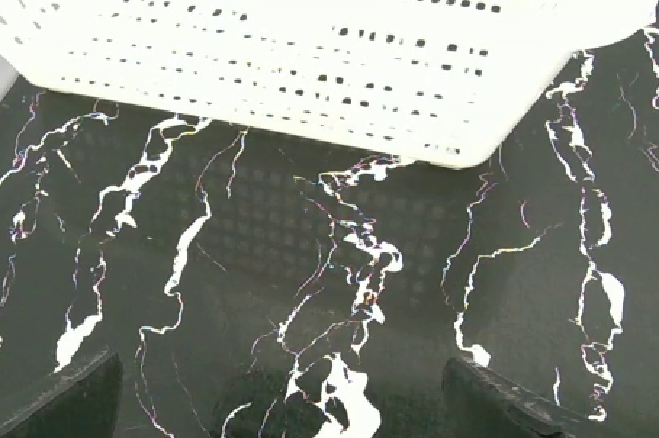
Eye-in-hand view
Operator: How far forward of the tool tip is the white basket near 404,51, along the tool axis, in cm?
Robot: approx. 13.1 centimetres
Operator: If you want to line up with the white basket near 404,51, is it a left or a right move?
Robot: right
